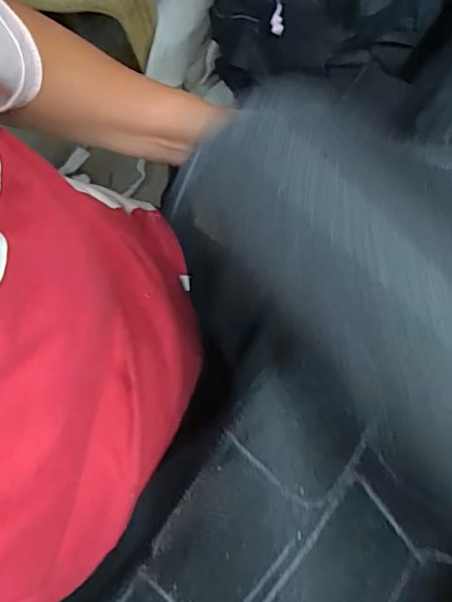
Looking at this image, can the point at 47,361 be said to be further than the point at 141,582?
No

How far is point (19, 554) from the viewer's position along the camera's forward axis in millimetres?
265

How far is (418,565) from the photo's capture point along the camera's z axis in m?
0.34

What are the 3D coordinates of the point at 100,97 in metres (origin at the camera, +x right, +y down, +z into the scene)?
(-0.088, -0.143, 0.362)

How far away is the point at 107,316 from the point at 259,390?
3.86 inches

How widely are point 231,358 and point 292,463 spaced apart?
79mm

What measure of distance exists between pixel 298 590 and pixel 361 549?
0.04 m

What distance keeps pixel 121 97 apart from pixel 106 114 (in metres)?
0.02

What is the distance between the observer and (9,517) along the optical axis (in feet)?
0.84

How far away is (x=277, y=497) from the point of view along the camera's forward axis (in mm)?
311

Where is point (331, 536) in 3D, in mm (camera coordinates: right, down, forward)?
(61, 134, 314)

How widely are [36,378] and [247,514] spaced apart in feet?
0.49

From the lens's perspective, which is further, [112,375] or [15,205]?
[112,375]

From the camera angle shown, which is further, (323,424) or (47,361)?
(323,424)

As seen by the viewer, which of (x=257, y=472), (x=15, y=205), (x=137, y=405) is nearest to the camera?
(x=15, y=205)

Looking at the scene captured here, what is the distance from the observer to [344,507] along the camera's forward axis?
317mm

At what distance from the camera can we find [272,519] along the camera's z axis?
312mm

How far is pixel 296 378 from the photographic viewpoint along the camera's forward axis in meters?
0.31

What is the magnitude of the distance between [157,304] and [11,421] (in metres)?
0.16

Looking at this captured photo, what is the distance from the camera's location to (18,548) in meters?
0.26

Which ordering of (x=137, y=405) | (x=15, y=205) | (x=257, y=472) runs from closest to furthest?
(x=15, y=205) → (x=257, y=472) → (x=137, y=405)

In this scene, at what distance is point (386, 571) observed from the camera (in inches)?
12.88

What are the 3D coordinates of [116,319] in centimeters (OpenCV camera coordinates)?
(-6.6, 1.0, 32.0)
